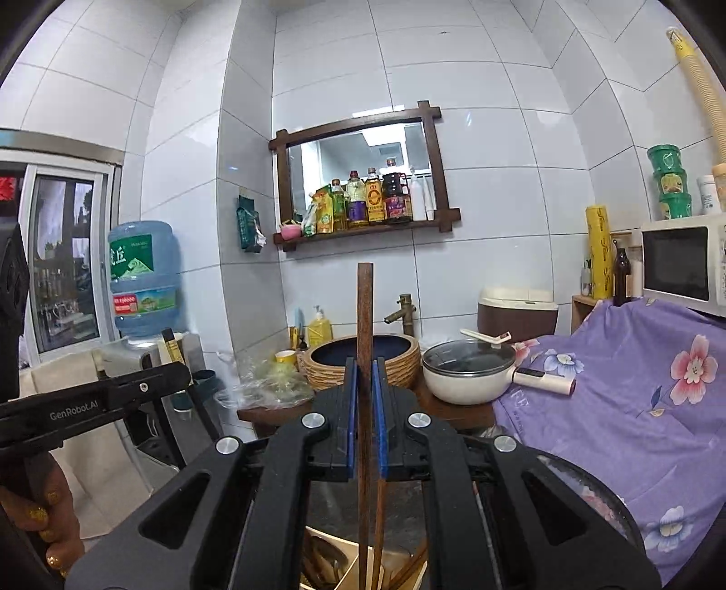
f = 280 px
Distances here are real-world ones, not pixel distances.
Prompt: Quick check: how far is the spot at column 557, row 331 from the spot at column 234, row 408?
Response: 1335 millimeters.

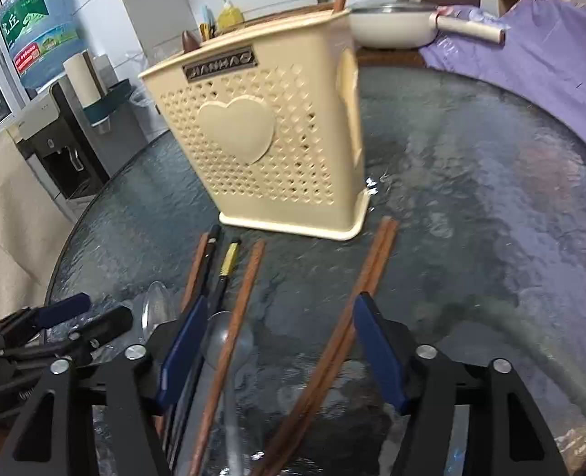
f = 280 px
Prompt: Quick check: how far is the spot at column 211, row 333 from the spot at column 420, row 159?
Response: 252 millimeters.

